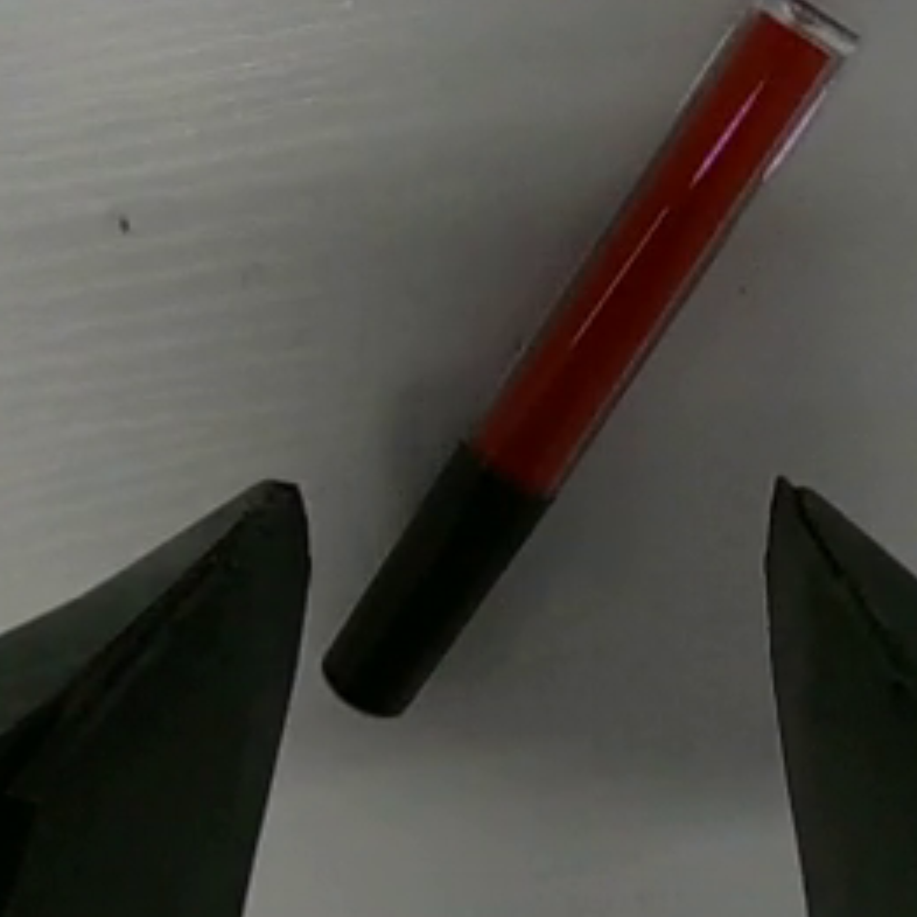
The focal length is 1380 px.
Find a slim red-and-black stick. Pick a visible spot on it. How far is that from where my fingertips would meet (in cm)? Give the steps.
Where the fingertips would meet: pixel (534, 520), depth ~ 14.9 cm
Slim red-and-black stick: pixel (600, 337), depth ~ 16.7 cm
Ahead = object depth - fingertip depth = 16.7 - 14.9 = 1.8 cm
Right of the fingertips ~ 0.7 cm
Down from the fingertips ~ -2.0 cm
Total distance = sqrt(ahead**2 + right**2 + down**2) = sqrt(1.8**2 + 0.7**2 + (-2.0)**2) = 2.8 cm
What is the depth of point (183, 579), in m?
0.113
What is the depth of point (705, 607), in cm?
19.4
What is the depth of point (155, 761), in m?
0.100
